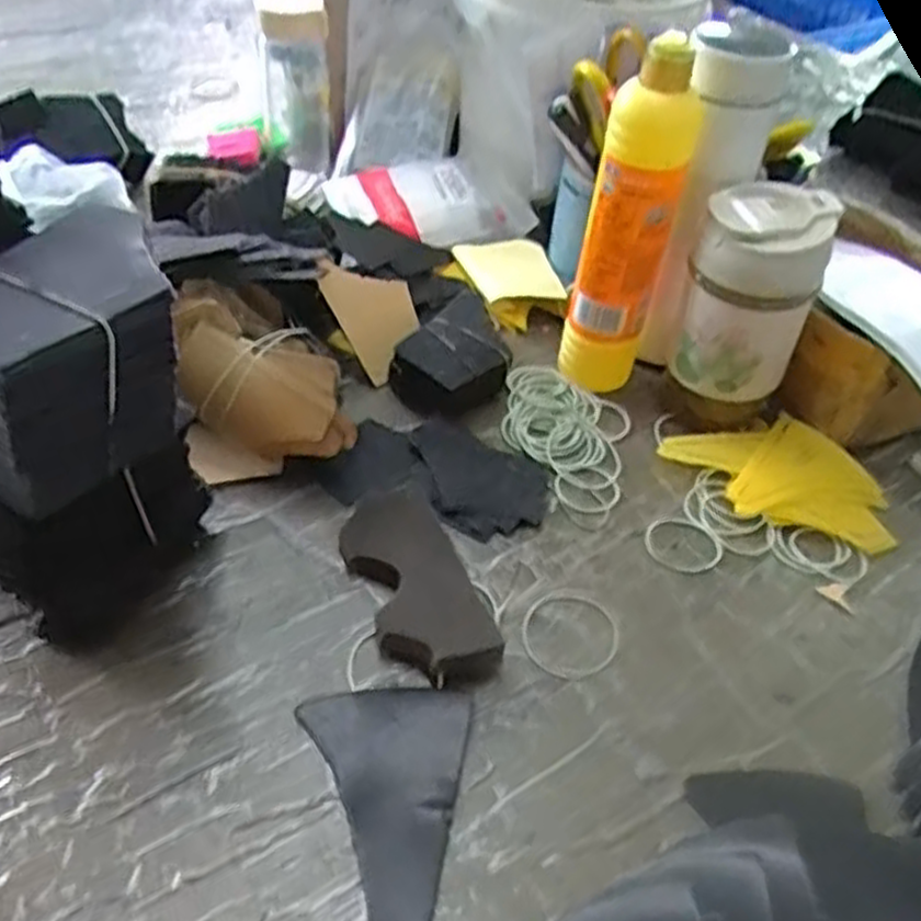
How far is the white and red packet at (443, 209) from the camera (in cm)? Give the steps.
Edge pixels: (323, 184), (537, 224)
Physical size: about 19.3 cm
Apparent size = sqrt((537 - 323)^2 + (224 - 184)^2) = 218 px
Focal length: about 870 px
Distance from the camera = focal length * physical size / apparent size = 870 * 19.3 / 218 = 77.0 cm
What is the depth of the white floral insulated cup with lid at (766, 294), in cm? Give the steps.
Edge pixels: (783, 182), (717, 404)
Physical size: about 15.0 cm
Apparent size = sqrt((783 - 717)^2 + (404 - 182)^2) = 232 px
Distance from the camera = focal length * physical size / apparent size = 870 * 15.0 / 232 = 56.2 cm
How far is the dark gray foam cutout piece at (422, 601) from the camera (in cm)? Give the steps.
Edge pixels: (364, 498), (464, 681)
Physical size: about 11.5 cm
Apparent size = sqrt((464 - 364)^2 + (681 - 498)^2) = 209 px
Distance from the camera = focal length * physical size / apparent size = 870 * 11.5 / 209 = 47.9 cm
